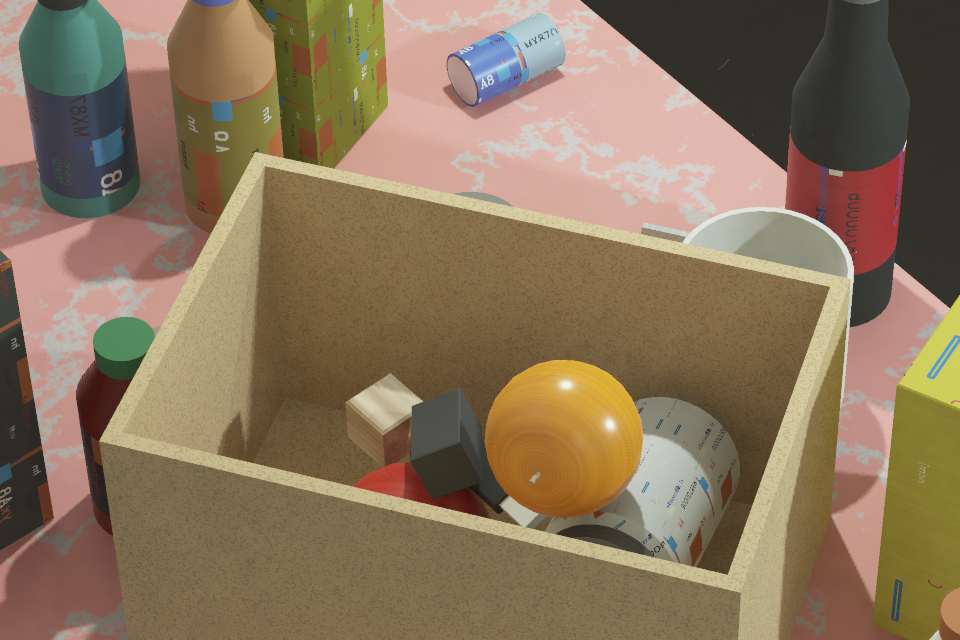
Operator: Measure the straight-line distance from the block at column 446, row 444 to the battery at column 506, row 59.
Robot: ~0.38 meters
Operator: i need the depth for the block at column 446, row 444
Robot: ~1.60 meters
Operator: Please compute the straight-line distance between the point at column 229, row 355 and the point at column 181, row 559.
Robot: ~0.13 meters
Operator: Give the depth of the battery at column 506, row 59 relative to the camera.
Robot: ~1.93 meters
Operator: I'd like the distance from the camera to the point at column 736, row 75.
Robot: ~3.16 meters
